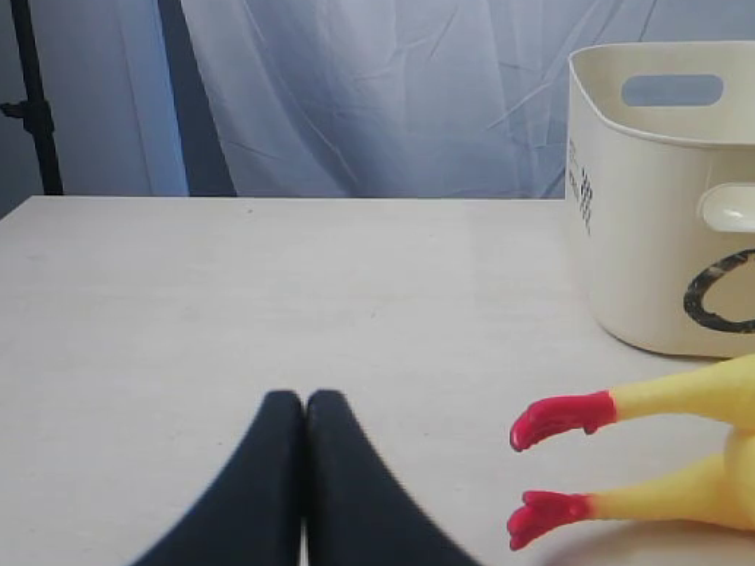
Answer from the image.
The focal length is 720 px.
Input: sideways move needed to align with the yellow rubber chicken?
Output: 18.2 cm to the right
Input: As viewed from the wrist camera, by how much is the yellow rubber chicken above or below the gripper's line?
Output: 13.8 cm down
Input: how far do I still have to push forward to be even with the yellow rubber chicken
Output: Roughly 15.9 cm
